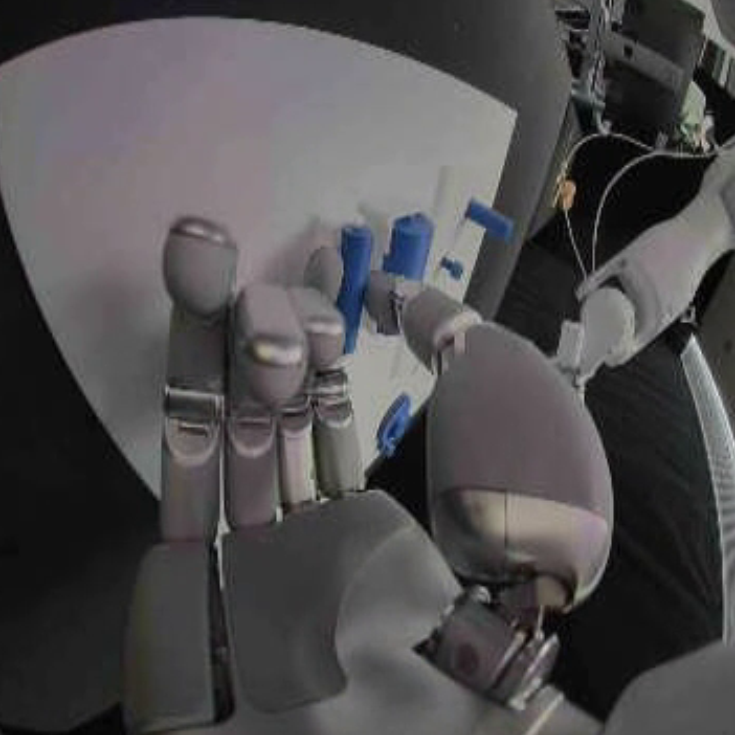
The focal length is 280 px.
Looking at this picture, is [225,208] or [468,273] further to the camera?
[468,273]

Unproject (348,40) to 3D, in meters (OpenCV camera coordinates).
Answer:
(-0.007, -0.109, 0.085)

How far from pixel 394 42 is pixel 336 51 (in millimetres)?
39

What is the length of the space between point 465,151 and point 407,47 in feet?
0.34

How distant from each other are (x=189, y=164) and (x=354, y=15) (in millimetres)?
85

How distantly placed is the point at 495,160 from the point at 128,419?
336 mm

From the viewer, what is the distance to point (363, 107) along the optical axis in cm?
10.8

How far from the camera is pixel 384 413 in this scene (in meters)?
0.34

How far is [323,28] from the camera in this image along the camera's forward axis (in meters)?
0.08

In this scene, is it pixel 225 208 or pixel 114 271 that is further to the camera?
pixel 225 208

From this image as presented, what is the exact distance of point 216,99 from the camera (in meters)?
0.07

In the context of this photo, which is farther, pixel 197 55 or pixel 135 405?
pixel 135 405

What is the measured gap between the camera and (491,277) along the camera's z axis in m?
0.48

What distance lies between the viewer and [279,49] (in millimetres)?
70

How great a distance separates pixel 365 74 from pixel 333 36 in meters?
0.02

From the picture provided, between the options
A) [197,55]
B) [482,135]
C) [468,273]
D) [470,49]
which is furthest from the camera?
[468,273]

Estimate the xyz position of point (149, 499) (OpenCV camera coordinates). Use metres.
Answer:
(-0.116, 0.060, 0.119)

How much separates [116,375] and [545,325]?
2123mm

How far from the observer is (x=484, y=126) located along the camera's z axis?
196 mm

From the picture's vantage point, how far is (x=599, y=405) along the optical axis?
1200mm

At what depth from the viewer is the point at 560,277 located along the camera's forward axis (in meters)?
2.16

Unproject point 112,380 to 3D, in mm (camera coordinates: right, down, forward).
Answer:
(-97, 6, 80)

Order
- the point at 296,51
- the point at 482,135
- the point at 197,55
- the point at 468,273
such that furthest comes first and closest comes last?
1. the point at 468,273
2. the point at 482,135
3. the point at 296,51
4. the point at 197,55
